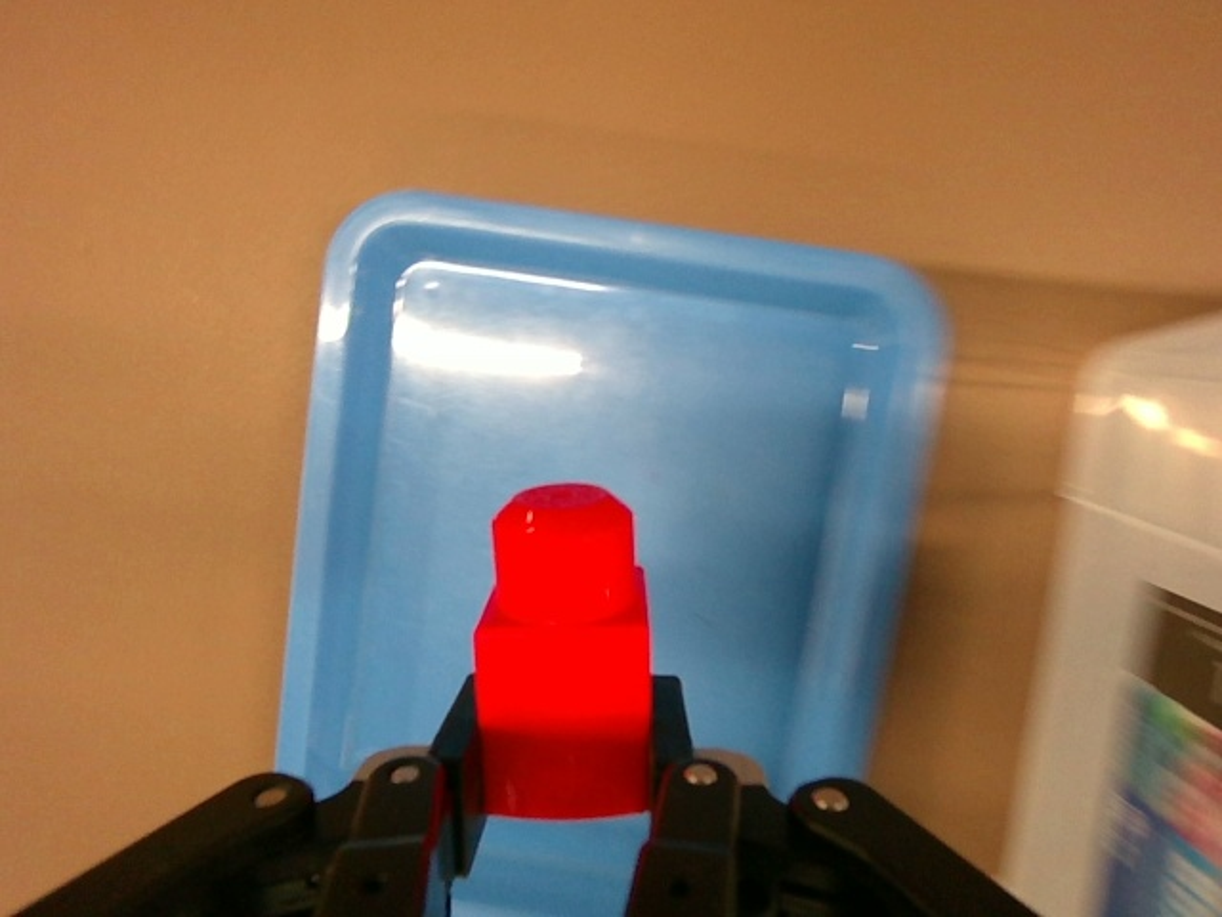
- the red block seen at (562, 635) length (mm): 61
